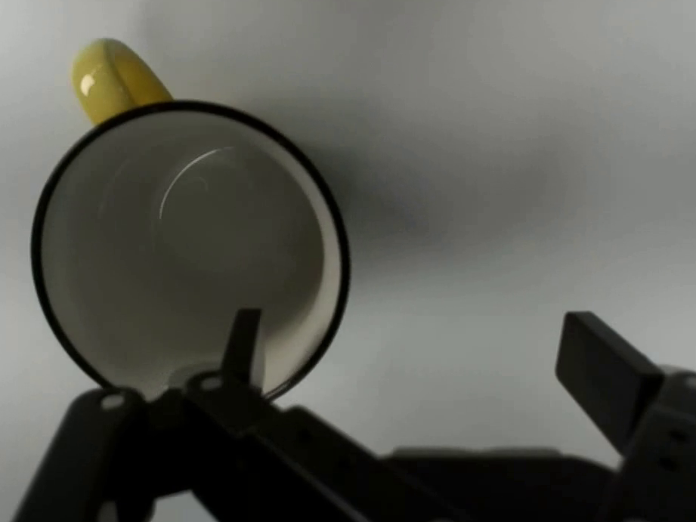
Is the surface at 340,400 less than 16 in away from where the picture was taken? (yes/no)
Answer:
Yes
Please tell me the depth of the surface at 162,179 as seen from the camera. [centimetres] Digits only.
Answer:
22.4
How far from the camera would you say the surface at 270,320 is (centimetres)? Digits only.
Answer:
23.4
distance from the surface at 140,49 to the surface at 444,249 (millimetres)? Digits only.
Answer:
155
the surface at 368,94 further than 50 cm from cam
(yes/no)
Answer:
No
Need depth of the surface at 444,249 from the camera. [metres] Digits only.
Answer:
0.246
